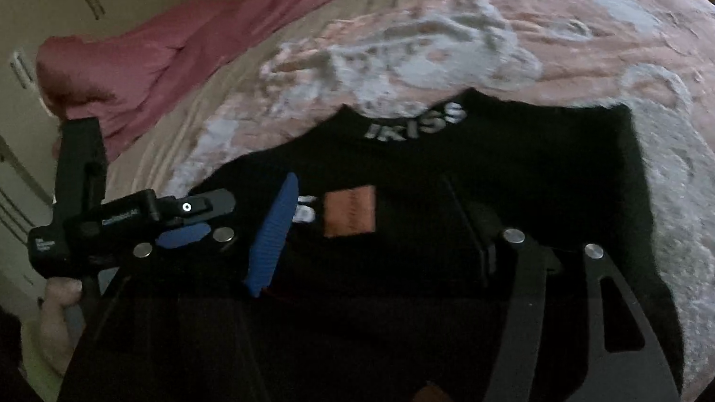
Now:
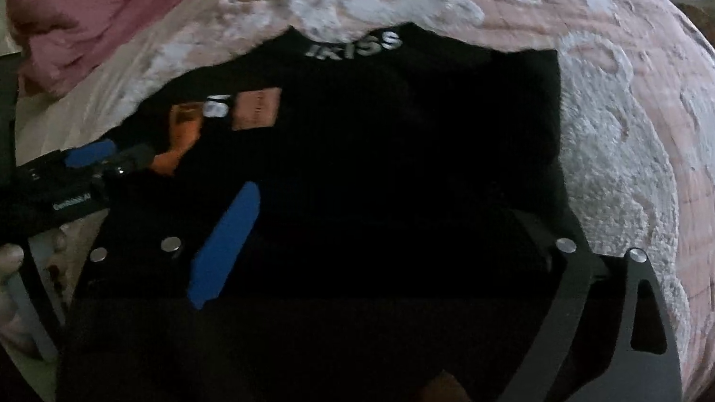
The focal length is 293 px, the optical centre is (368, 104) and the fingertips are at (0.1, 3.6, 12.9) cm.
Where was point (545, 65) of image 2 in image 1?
[618, 121]
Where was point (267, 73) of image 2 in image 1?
[329, 161]
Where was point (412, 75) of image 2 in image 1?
[486, 150]
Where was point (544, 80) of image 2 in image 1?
[618, 136]
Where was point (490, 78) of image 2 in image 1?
[566, 142]
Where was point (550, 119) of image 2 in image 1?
[628, 178]
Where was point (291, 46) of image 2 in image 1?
[349, 127]
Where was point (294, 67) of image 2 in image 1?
[357, 152]
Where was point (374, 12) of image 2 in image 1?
[428, 76]
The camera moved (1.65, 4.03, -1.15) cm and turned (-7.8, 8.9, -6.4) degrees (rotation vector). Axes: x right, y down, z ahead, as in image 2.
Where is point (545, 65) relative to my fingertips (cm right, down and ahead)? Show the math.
Same point in image 1: (618, 121)
Lens distortion: too large to triangulate
Estimated depth ≈ 20.3 cm
Right of the camera ≈ 14.3 cm
Down from the camera ≈ -3.2 cm
Offset = (right, down, depth) - fingertips = (14.3, -3.2, 20.3) - (0.1, 3.6, 12.9) = (14.2, -6.8, 7.4) cm
Would the fingertips close on that exact spot? no
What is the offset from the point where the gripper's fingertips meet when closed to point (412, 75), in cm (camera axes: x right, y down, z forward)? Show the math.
Same point in image 1: (486, 150)
Lens distortion: too large to triangulate
Estimated depth ≈ 24.5 cm
Right of the camera = (x - centre x) · depth / focal length = (412 - 368) · 24.5 / 293 = 3.7 cm
Down from the camera = (y - centre y) · depth / focal length = (75 - 104) · 24.5 / 293 = -2.4 cm
Offset = (right, down, depth) - fingertips = (3.7, -2.4, 24.5) - (0.1, 3.6, 12.9) = (3.6, -6.0, 11.6) cm
Would the fingertips close on that exact spot? no
